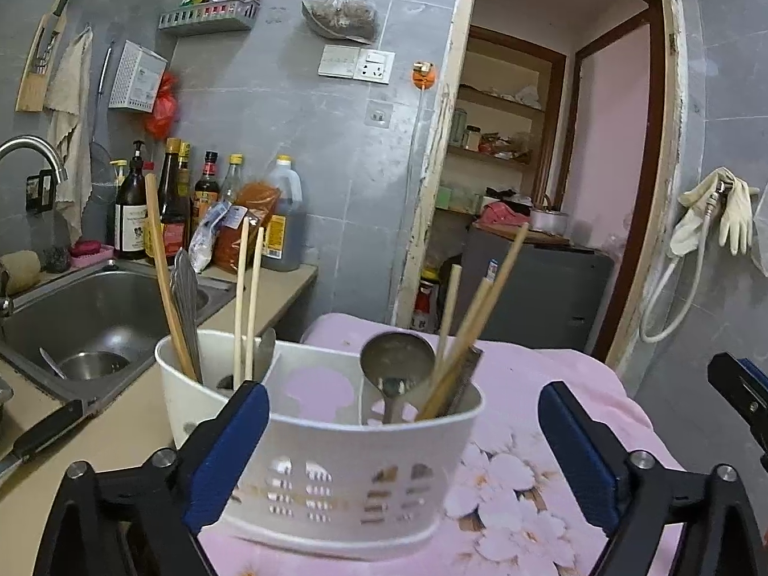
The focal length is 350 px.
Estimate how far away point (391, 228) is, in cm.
82.2
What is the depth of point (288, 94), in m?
0.715
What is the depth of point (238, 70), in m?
0.689
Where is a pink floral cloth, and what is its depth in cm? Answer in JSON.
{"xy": [513, 550], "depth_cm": 19.7}
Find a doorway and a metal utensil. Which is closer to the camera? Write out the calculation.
Doorway: at (618, 315), depth ≈ 97.3 cm
Metal utensil: at (396, 362), depth ≈ 19.7 cm
Comparison: 19.7 < 97.3
Closer to the camera: metal utensil
